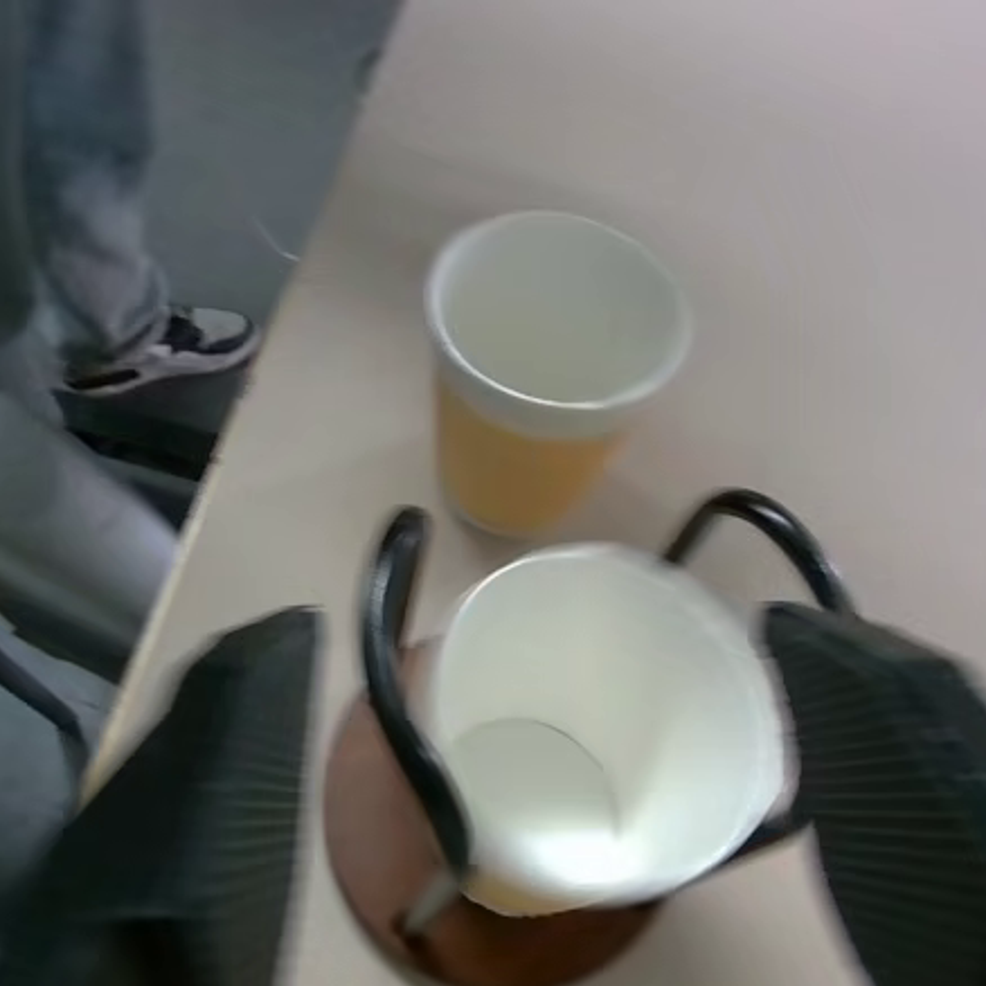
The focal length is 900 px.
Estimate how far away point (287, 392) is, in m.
0.326
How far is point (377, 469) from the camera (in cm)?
31.4
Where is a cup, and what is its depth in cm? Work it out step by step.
Location: (561, 325)
Endpoints: (440, 471), (617, 233)
Apparent span = √((617 − 440)² + (471 − 233)²) = 297 px
Real span ≈ 9.2 cm
Distance = focal length × real span / apparent span = 900 × 9.2 / 297 = 27.9 cm
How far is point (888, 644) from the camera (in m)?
0.084
